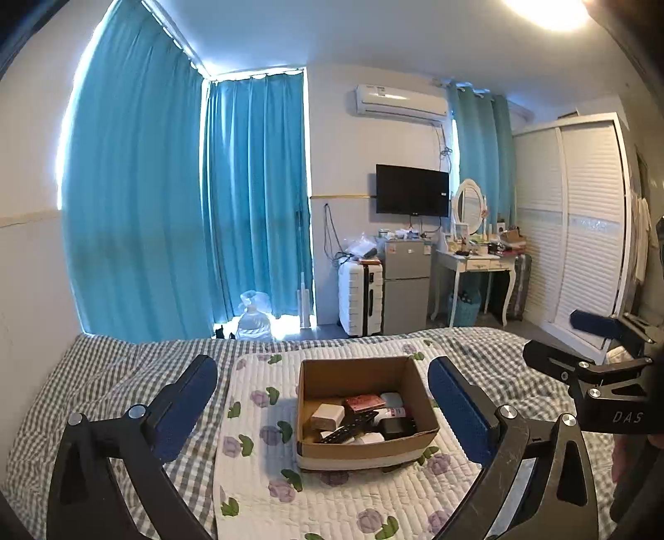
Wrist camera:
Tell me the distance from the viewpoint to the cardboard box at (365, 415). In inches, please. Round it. The camera is 16 in from the cardboard box at (365, 415).
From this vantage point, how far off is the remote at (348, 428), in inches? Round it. It's 15 in away.
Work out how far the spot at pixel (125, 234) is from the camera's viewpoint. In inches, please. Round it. The depth is 38 in.
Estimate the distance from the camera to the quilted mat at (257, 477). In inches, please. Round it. About 12 in from the camera.
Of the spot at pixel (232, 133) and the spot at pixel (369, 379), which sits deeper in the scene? The more distant is the spot at pixel (232, 133).
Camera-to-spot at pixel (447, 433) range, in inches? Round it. I'd say 15 in.
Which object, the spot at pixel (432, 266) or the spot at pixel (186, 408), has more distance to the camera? The more distant is the spot at pixel (432, 266).
